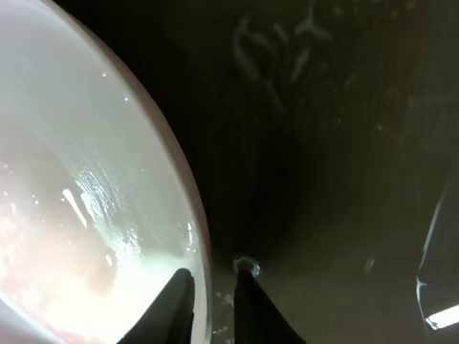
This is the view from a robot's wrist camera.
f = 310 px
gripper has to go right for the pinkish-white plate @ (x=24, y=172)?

Nope.

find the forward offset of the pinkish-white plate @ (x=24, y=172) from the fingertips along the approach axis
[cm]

4.5cm.

